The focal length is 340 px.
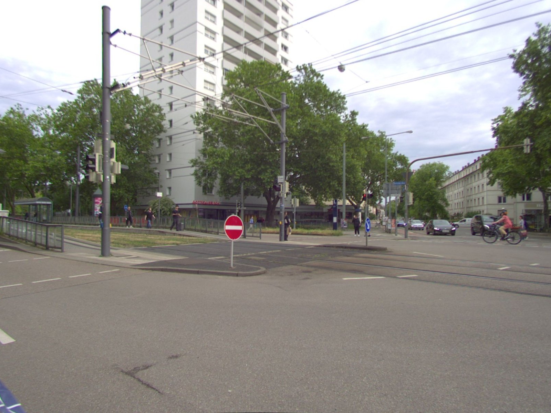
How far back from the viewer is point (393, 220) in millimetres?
30501

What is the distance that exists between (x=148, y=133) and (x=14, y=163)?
20.3m

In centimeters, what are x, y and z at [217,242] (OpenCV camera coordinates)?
(-320, 190, 1867)

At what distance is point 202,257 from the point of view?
35.9 ft

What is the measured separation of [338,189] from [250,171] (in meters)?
11.6

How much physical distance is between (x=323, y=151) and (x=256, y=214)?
26.3 meters

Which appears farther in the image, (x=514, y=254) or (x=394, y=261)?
(x=514, y=254)

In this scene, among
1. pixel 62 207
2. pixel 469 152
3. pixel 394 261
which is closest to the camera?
pixel 394 261

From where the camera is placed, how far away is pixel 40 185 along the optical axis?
156 feet

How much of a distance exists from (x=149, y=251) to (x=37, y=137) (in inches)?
2353

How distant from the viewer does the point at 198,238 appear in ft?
66.4

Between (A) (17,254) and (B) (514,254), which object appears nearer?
(A) (17,254)

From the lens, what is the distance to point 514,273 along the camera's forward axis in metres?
8.51

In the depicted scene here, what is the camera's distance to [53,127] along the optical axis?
199 feet

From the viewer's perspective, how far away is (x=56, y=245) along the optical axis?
562 inches

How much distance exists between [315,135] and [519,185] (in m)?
32.0

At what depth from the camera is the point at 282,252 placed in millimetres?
13076

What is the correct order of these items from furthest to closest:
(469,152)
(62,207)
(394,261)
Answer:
1. (62,207)
2. (469,152)
3. (394,261)

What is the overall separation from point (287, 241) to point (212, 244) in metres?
4.37

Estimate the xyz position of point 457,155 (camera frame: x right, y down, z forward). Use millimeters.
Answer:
(11755, -3241, 22846)

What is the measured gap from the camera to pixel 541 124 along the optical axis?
133 feet

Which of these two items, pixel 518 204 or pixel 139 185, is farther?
pixel 518 204

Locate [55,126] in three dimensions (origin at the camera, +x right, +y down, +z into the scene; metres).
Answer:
(-34.40, -12.17, 51.97)
